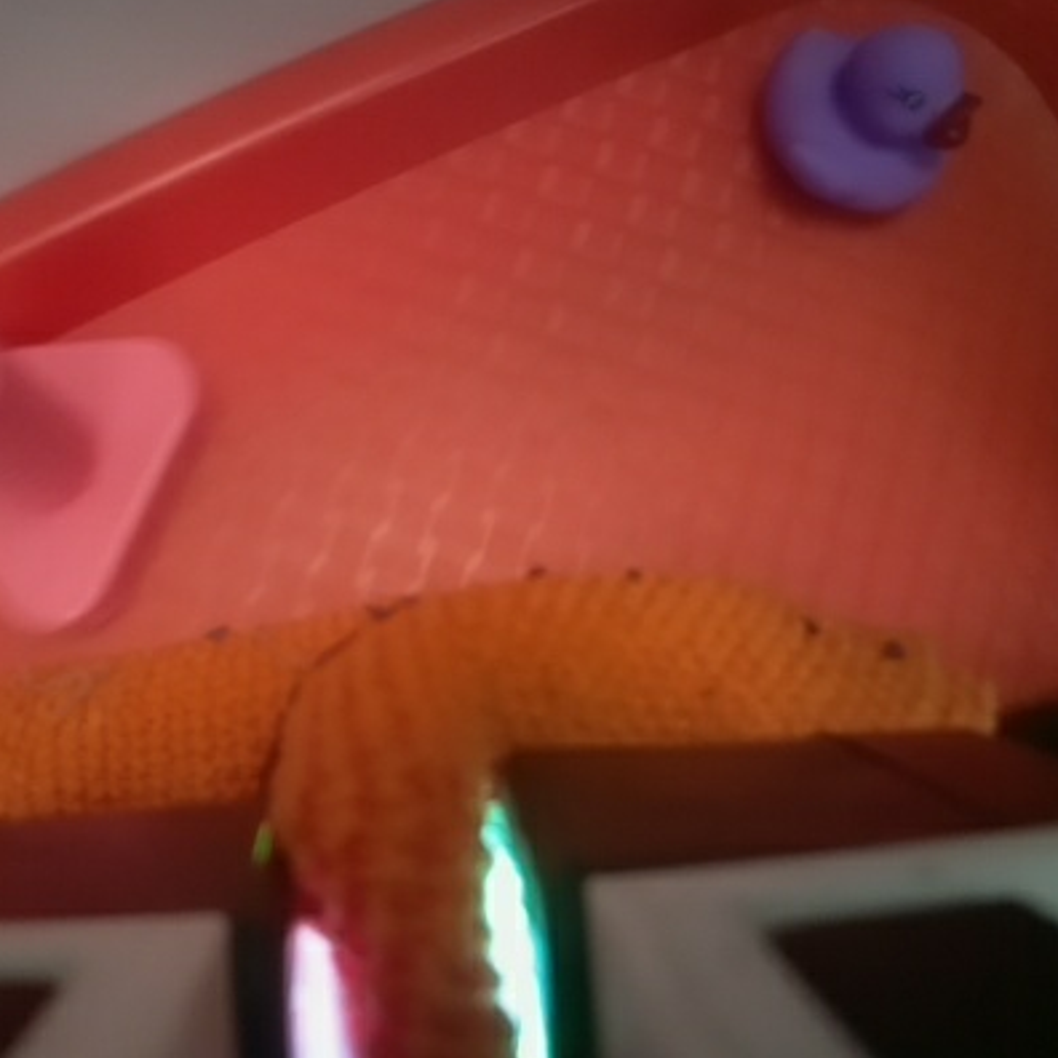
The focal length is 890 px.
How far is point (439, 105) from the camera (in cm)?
14.5
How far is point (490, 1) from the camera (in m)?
0.140
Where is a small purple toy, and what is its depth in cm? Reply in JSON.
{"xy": [864, 110], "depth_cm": 13.7}
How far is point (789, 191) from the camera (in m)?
0.156
